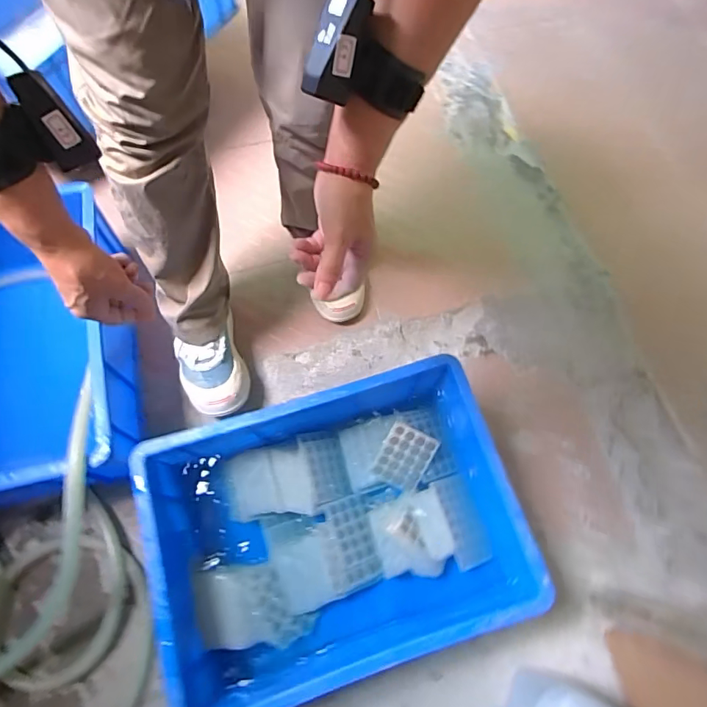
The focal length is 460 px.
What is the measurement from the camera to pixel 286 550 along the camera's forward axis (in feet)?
2.250

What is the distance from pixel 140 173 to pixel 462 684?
2.694 ft

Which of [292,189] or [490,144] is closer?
[292,189]

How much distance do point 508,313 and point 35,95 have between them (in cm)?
78.0

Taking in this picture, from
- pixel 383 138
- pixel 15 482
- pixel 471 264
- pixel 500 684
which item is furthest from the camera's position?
pixel 471 264

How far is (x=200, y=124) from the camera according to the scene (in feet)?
1.744

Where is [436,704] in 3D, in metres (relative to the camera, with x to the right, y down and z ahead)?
(0.121, 0.509, 0.665)

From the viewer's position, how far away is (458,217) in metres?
0.982

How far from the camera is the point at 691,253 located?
1.128m

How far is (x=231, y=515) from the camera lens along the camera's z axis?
69.2cm

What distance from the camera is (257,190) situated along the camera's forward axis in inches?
42.26

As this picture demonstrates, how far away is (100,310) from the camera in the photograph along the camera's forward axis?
1.474 feet

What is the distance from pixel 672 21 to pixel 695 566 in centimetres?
144.3

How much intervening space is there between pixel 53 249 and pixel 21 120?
0.098m

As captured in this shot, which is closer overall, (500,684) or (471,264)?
(500,684)

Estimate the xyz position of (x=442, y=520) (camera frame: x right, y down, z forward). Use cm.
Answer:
(13.5, 25.3, 69.2)

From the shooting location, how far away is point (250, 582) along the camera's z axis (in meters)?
0.656

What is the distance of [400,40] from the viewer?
13.13 inches

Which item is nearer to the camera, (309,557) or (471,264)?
(309,557)

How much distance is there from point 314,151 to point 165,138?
168 mm

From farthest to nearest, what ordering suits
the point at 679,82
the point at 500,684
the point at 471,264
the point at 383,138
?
the point at 679,82
the point at 471,264
the point at 500,684
the point at 383,138

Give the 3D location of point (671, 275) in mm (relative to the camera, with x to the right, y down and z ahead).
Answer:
(772, -188, 1112)

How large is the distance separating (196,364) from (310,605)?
0.403m
